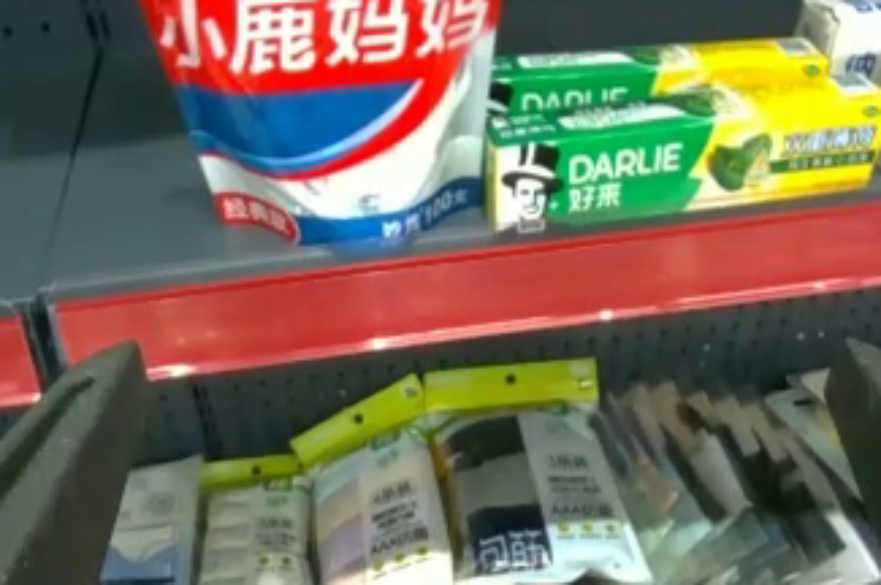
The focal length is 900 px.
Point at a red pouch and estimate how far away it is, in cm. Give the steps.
Location: (323, 79)
Edge pixels: (169, 81), (489, 81)
Size in pixels = 489 − 169 = 320 px
True size ≈ 13.4 cm
Distance from the camera = focal length × true size ÷ size in pixels = 900 × 13.4 ÷ 320 = 37.7 cm
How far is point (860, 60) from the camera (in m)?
0.463
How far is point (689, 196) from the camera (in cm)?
41.7
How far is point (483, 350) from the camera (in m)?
0.842
